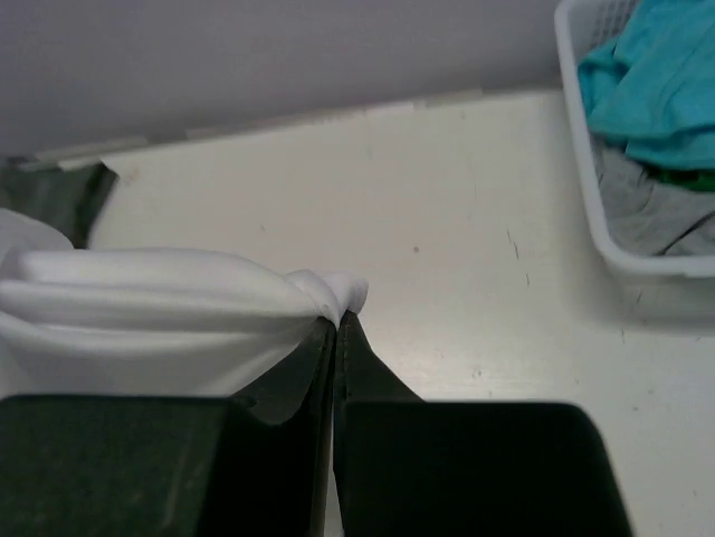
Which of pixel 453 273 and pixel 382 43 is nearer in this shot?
pixel 453 273

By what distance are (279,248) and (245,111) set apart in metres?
0.26

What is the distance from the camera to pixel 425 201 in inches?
21.16

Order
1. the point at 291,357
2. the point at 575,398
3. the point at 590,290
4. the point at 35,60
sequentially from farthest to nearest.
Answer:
1. the point at 35,60
2. the point at 590,290
3. the point at 575,398
4. the point at 291,357

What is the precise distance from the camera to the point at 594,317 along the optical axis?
43.7cm

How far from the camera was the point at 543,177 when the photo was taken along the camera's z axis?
20.24 inches

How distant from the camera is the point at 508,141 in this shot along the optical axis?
0.55 m

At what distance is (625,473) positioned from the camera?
1.235 feet

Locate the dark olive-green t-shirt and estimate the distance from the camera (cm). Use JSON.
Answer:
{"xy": [50, 196], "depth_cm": 65.8}

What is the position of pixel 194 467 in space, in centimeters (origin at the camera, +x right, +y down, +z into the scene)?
(-1.2, 1.4, 3.1)

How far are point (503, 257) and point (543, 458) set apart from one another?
0.48 metres

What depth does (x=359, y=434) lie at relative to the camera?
33 millimetres

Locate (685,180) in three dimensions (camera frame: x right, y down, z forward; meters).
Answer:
(0.322, -0.093, 0.425)

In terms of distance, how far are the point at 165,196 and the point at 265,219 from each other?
177 millimetres

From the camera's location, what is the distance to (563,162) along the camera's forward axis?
20.29 inches

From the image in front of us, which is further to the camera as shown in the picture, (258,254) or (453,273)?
(258,254)

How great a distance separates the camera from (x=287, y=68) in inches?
23.40

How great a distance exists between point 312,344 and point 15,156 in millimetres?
943
